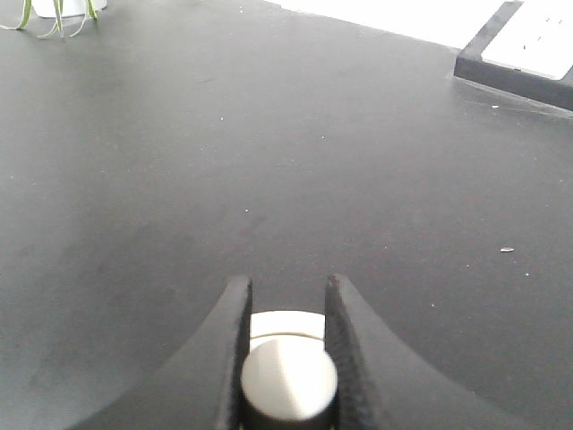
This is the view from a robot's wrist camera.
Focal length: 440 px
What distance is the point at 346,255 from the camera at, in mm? It's about 291 mm away.
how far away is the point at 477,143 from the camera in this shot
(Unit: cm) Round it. Approximately 41 cm.
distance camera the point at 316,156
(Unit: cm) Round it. Approximately 40 cm.
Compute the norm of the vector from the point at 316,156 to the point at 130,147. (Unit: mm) Around 178 mm.
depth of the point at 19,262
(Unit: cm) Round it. That's 29 cm.
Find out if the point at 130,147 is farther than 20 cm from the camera yes
